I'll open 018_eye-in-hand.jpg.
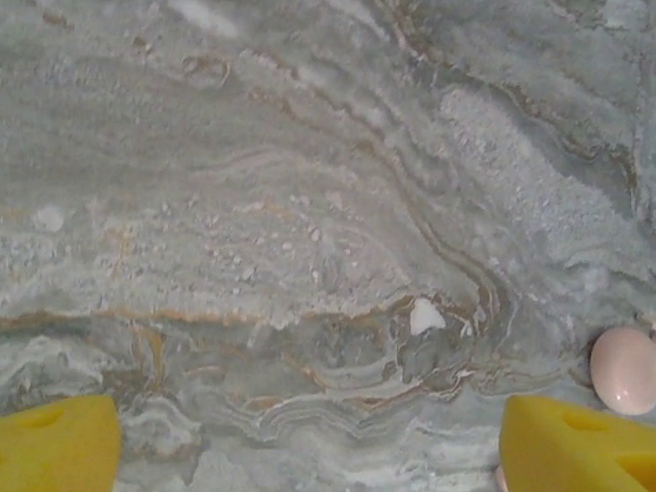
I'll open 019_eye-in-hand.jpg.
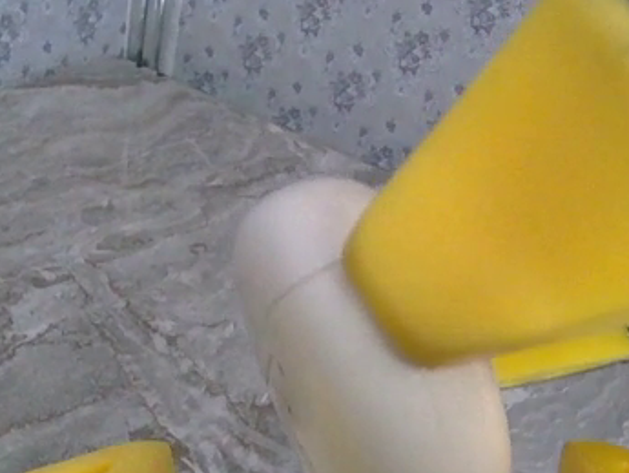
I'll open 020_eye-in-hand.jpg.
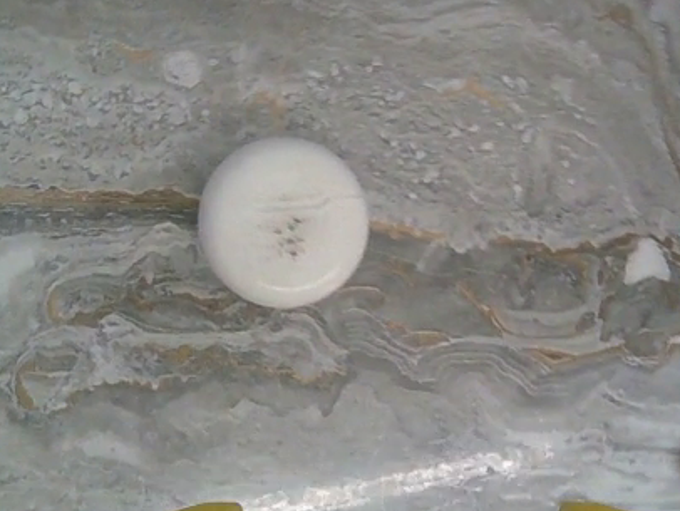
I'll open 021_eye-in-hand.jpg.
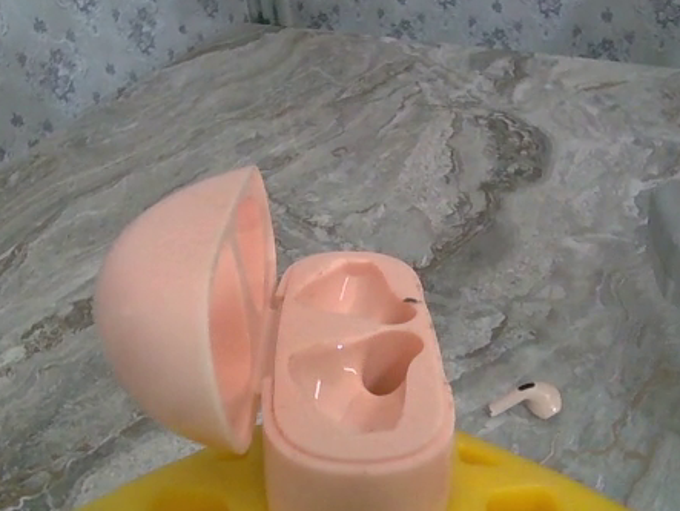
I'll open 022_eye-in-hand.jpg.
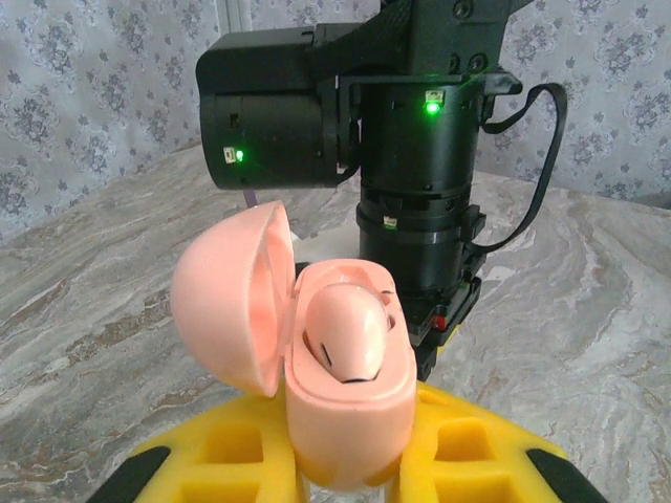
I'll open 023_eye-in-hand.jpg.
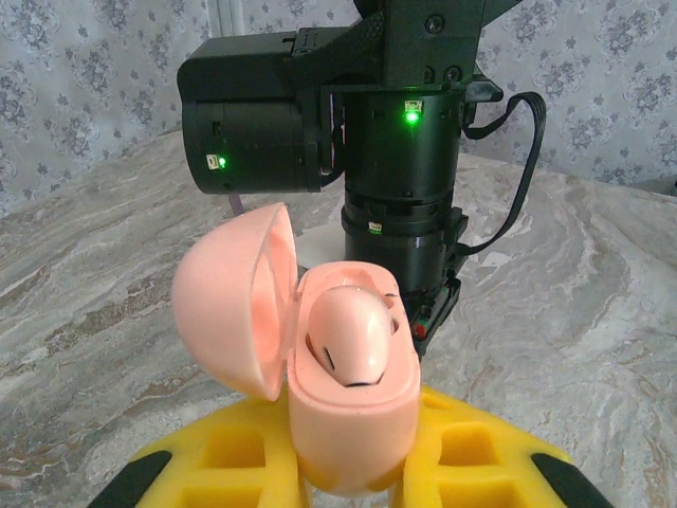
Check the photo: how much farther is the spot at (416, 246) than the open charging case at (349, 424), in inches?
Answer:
around 6.0 inches
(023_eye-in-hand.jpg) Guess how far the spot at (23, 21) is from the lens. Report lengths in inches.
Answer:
around 17.3 inches
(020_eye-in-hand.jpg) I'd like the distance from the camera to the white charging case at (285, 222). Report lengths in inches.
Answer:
around 7.4 inches
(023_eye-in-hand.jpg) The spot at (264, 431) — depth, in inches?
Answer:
around 2.6 inches
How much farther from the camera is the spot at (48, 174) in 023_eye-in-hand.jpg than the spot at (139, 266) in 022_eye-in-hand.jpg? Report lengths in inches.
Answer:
3.4 inches
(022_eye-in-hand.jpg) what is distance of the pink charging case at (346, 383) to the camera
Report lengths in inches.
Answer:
around 2.3 inches
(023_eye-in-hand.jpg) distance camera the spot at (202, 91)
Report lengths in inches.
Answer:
around 6.8 inches
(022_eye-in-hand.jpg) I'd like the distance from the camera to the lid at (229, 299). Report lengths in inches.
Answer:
around 2.5 inches
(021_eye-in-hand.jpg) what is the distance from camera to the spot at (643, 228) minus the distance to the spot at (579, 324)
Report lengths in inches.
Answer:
around 2.1 inches
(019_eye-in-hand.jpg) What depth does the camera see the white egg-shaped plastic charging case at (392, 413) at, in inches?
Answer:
around 2.8 inches
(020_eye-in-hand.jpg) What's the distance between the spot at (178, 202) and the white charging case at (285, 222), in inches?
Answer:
around 1.4 inches
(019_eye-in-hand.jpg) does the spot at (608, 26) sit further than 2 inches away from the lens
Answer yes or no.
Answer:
yes
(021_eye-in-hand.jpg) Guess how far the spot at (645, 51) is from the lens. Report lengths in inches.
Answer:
around 24.0 inches
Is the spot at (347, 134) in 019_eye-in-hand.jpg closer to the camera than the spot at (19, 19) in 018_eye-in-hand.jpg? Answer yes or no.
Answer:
no
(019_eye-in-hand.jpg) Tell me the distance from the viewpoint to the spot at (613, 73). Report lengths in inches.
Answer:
around 2.5 inches
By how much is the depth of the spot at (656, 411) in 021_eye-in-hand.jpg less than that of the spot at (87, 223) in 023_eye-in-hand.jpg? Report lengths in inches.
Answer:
6.6 inches
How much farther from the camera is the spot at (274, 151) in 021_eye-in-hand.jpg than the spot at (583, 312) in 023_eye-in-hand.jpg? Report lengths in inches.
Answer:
4.9 inches
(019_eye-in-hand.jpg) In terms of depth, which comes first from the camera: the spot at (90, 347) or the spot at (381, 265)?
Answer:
the spot at (381, 265)
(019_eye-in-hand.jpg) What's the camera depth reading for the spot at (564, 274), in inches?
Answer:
around 2.6 inches
